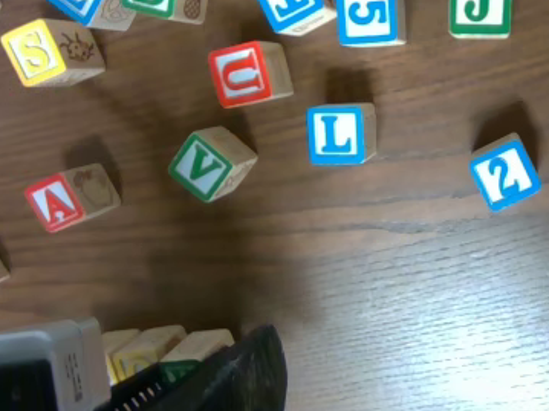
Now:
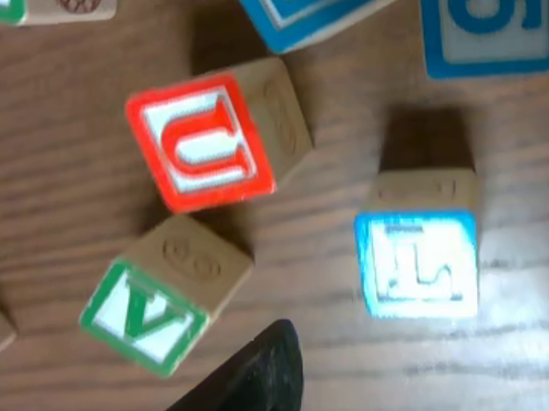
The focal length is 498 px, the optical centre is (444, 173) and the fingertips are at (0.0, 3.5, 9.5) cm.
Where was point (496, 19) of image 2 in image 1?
[367, 18]
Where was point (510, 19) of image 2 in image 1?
[373, 18]
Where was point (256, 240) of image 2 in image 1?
[260, 144]
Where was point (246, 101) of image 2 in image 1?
[262, 54]
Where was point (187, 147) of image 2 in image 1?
[233, 75]
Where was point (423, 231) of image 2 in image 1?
[338, 118]
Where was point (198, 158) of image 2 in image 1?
[237, 81]
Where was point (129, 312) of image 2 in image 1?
[194, 163]
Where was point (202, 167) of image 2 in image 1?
[239, 85]
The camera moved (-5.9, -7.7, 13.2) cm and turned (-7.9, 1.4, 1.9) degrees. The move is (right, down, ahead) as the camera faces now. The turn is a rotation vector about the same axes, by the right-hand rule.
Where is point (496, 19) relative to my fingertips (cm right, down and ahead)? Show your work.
In image 1: (367, 18)
Lens distortion: small
With the camera's turn undone = (367, 18) rotated by (7.9, -1.4, -1.9) degrees = (343, -59)
Shift in x = 343 − 496 = -153 px
Pixels from centre = 343 − 444 = -101 px
Depth = (focal length × move right − pixels from centre × move ahead) ÷ shift = (498 × (-5.9) − (-101) × 13.2) ÷ (-153) = (-2938.2 − (-1333.2)) ÷ (-153) = -1605 ÷ (-153) = 10.5 cm
Right of the camera = (x − centre x) × depth ÷ focal length = (496 − 444) × 10.5 ÷ 498 = 1.1 cm
Down from the camera = (y − centre y) × depth ÷ focal length = (19 − 173) × 10.5 ÷ 498 = -3.2 cm
Offset = (right, down, depth) − fingertips = (1.1, -3.2, 10.5) − (0.0, 3.5, 9.5) = (1.1, -6.7, 1.0) cm
Between the fingers? no
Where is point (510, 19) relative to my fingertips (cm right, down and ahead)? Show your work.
In image 1: (373, 18)
Lens distortion: small
With the camera's turn undone = (373, 18) rotated by (7.9, -1.4, -1.9) degrees = (350, -59)
Shift in x = 350 − 510 = -160 px
Pixels from centre = 350 − 444 = -94 px
Depth = (focal length × move right − pixels from centre × move ahead) ÷ shift = (498 × (-5.9) − (-94) × 13.2) ÷ (-160) = (-2938.2 − (-1240.8)) ÷ (-160) = -1697.4 ÷ (-160) = 10.6 cm
Right of the camera = (x − centre x) × depth ÷ focal length = (510 − 444) × 10.6 ÷ 498 = 1.4 cm
Down from the camera = (y − centre y) × depth ÷ focal length = (19 − 173) × 10.6 ÷ 498 = -3.3 cm
Offset = (right, down, depth) − fingertips = (1.4, -3.3, 10.6) − (0.0, 3.5, 9.5) = (1.4, -6.8, 1.1) cm
Between the fingers? no
